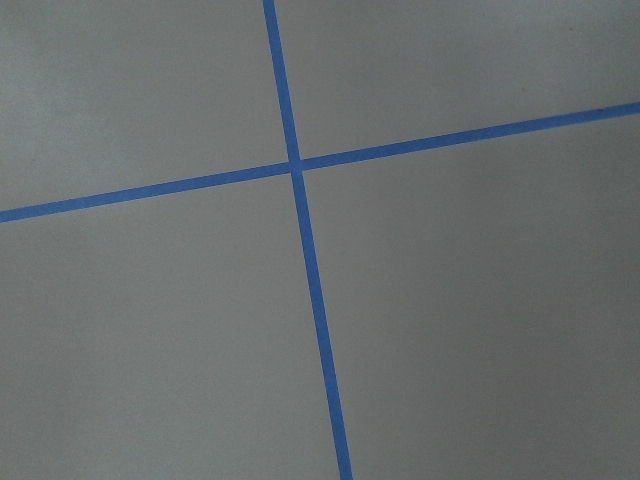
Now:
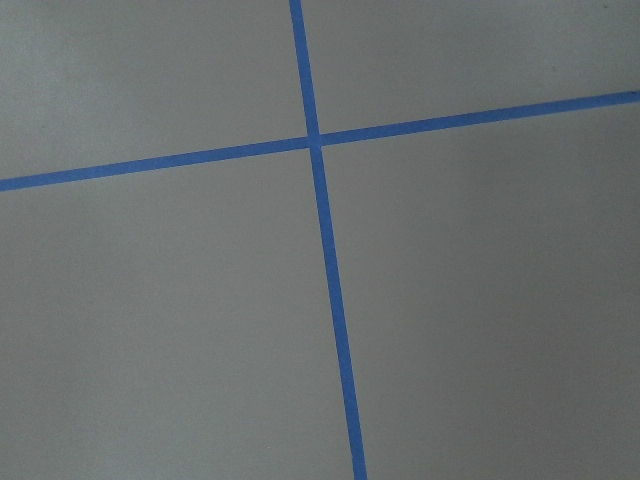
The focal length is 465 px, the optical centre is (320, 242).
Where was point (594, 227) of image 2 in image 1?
[567, 241]
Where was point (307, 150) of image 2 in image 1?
[289, 175]
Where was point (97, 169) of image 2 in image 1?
[87, 199]
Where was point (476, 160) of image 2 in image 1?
[452, 180]
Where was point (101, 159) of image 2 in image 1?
[91, 190]
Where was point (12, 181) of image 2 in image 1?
[5, 213]
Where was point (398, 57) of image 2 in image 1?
[374, 83]
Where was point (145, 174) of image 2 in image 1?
[133, 203]
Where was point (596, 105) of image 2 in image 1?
[565, 123]
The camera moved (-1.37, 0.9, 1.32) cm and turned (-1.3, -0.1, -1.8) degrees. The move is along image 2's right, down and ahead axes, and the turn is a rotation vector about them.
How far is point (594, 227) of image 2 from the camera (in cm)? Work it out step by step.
In image 1: (567, 241)
Lens distortion: small
With the camera's turn undone = (567, 241) rotated by (1.3, 0.1, 1.8) degrees = (568, 238)
Parallax in x = 568 − 594 = -26 px
Pixels from centre = 568 − 320 = 248 px
Depth = (focal length × move right − pixels from centre × move ahead) ÷ parallax = (465 × (-1.37) − 248 × 1.32) ÷ (-26) = (-637.05 − 327.36) ÷ (-26) = -964.41 ÷ (-26) = 37.1 cm
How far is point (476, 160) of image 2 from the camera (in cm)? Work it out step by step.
In image 1: (452, 180)
Lens distortion: small
With the camera's turn undone = (452, 180) rotated by (1.3, 0.1, 1.8) degrees = (455, 173)
Parallax in x = 455 − 476 = -21 px
Pixels from centre = 455 − 320 = 135 px
Depth = (focal length × move right − pixels from centre × move ahead) ÷ parallax = (465 × (-1.37) − 135 × 1.32) ÷ (-21) = (-637.05 − 178.2) ÷ (-21) = -815.25 ÷ (-21) = 38.8 cm
